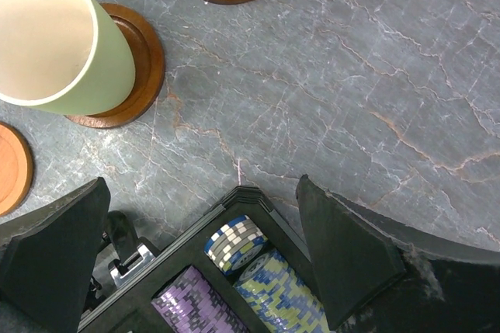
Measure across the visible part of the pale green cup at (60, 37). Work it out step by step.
Physical span ≈ 7.8 cm
Opposite edges: (0, 98), (96, 2)
Span in the image = √((96 - 0)² + (98 - 2)²) = 136 px
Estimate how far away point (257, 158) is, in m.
0.285
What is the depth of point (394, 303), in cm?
7.5
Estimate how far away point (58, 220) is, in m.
0.098
